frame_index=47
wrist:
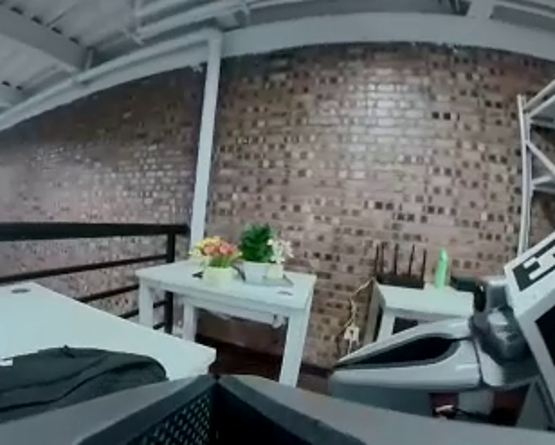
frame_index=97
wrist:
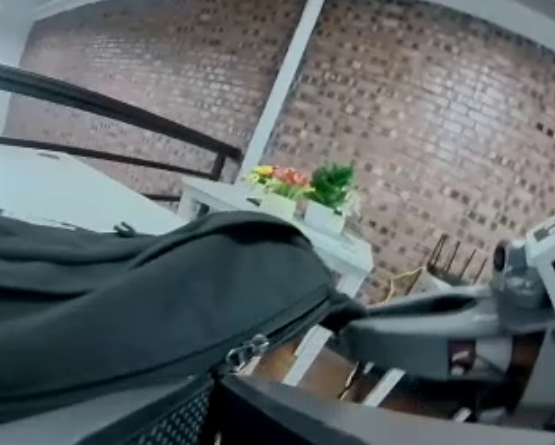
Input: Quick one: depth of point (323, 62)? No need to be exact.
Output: The distance from the camera to point (323, 62) is 1.7 meters.
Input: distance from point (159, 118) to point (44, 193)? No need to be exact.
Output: The Euclidean distance from point (159, 118) to point (44, 193) measures 1.0 meters.
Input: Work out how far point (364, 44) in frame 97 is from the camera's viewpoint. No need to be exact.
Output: Seen from the camera, point (364, 44) in frame 97 lies at a depth of 1.6 meters.
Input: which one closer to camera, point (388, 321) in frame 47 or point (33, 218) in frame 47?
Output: From the camera's viewpoint, the closer of point (388, 321) in frame 47 and point (33, 218) in frame 47 is point (388, 321) in frame 47.
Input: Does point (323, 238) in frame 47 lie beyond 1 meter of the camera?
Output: yes
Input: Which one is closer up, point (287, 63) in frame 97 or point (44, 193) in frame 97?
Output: The nearer to the camera, of point (287, 63) in frame 97 and point (44, 193) in frame 97, is point (44, 193) in frame 97.
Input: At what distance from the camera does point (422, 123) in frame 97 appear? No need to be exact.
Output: Relative to the camera, point (422, 123) in frame 97 sits at a depth of 1.6 meters.
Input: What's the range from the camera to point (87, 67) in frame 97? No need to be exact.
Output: The picture puts point (87, 67) in frame 97 at a depth of 2.6 meters.
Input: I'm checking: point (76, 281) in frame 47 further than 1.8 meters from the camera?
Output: yes
